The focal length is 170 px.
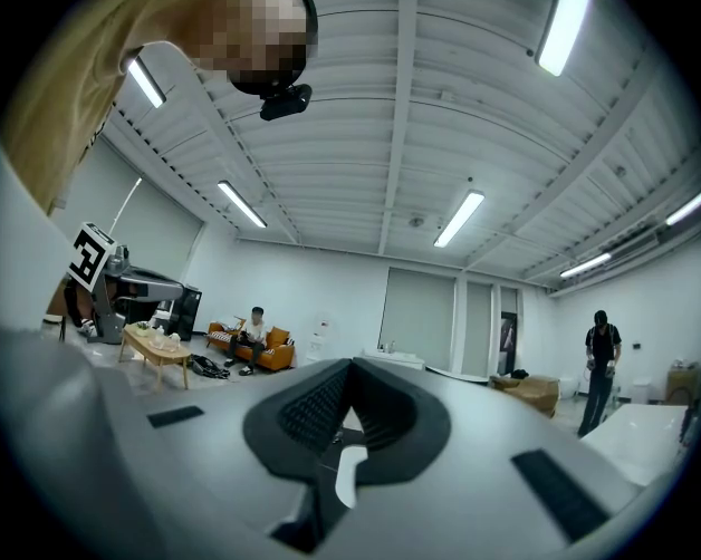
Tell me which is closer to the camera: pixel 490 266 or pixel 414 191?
pixel 414 191

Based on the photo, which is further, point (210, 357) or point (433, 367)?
point (433, 367)

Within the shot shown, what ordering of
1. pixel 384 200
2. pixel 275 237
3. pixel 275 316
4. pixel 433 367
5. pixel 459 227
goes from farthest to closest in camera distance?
pixel 275 237 → pixel 275 316 → pixel 433 367 → pixel 384 200 → pixel 459 227

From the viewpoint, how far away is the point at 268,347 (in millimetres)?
2842

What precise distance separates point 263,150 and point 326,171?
31.16 inches

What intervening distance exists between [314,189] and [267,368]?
2966mm

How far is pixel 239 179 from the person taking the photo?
202.8cm

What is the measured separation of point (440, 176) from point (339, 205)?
141.6 cm

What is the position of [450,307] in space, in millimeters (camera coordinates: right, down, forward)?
(2018, 555, 3104)

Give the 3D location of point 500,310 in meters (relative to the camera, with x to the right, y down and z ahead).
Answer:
(3.208, 0.662, 2.881)

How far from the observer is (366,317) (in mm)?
3078

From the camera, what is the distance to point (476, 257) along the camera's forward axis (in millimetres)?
2649

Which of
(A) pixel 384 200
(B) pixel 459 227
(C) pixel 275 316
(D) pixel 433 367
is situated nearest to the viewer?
(B) pixel 459 227

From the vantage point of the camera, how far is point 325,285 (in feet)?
10.938

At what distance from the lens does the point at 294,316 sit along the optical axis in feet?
10.522

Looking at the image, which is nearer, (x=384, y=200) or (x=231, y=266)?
(x=384, y=200)

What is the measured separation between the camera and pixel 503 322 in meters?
2.902

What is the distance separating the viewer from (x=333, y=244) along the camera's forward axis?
344.2 cm

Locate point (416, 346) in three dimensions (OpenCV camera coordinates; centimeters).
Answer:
(124.8, 125.2, 294.1)

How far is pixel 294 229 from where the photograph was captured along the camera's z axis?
3.236 metres

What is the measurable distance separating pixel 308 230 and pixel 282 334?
2112 millimetres

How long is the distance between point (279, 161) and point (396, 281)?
2.810 metres

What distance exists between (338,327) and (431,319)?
1.795 metres
